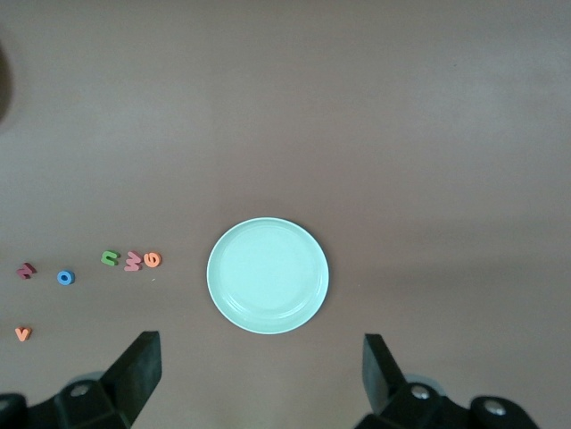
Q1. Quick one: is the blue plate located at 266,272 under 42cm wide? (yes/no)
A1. Yes.

